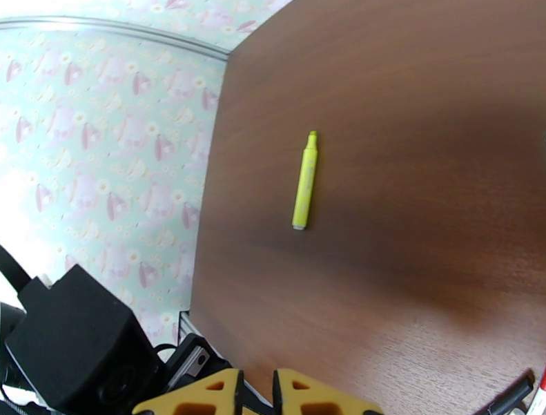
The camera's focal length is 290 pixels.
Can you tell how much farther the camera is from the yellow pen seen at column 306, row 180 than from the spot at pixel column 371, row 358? 11 cm
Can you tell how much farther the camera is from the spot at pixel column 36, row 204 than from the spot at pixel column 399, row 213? 26 cm
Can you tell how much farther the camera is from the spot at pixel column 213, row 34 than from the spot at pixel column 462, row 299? 46 cm
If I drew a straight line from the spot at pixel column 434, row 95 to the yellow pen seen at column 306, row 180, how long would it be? 18 cm
